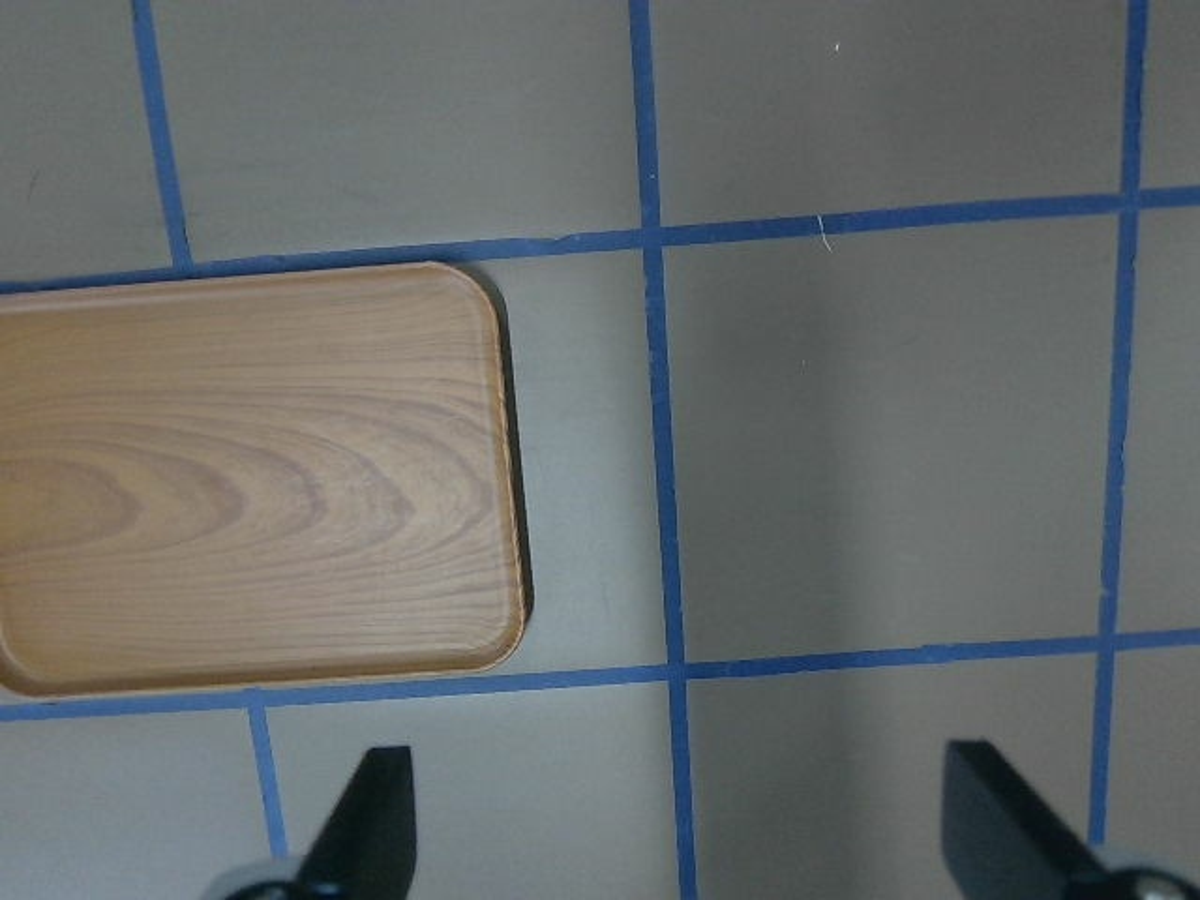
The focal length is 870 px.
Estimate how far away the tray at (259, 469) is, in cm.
48.6
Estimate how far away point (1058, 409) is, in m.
0.459
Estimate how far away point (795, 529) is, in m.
0.475
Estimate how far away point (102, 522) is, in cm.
47.5
